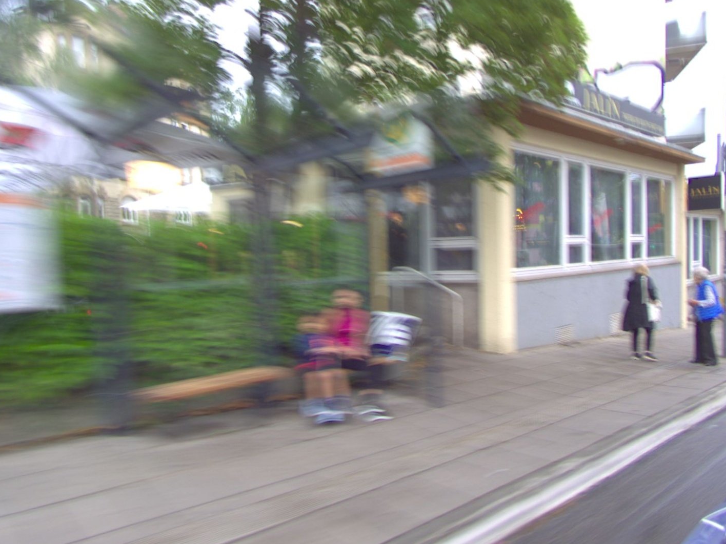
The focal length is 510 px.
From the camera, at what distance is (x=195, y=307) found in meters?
4.60

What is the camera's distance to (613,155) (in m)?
12.3

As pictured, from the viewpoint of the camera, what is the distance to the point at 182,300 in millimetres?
4578

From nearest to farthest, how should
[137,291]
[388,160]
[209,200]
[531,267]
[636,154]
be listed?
[137,291]
[388,160]
[531,267]
[209,200]
[636,154]

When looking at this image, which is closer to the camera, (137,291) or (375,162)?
(137,291)

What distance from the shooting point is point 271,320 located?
5.19m

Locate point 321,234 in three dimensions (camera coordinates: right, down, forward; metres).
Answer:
(-0.49, -0.41, 5.80)

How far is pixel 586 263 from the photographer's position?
11527mm

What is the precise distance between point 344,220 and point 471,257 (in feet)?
12.0

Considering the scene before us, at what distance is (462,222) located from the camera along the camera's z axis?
9621mm

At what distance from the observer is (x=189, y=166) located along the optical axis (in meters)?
7.56

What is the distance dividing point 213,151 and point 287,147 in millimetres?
2838

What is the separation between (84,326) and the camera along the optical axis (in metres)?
3.92

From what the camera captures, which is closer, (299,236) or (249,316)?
(249,316)

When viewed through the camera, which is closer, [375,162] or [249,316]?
[249,316]

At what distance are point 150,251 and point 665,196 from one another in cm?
1600

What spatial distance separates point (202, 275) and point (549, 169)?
28.5ft

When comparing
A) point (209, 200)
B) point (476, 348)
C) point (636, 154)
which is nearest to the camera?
point (476, 348)

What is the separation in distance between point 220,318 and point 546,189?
27.4 ft

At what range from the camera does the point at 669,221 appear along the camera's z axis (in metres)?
16.0

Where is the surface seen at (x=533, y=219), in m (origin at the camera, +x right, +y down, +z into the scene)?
(3.41, -1.03, 10.72)

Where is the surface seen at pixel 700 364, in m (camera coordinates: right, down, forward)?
(5.42, 1.44, 8.87)

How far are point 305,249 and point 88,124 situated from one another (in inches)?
100
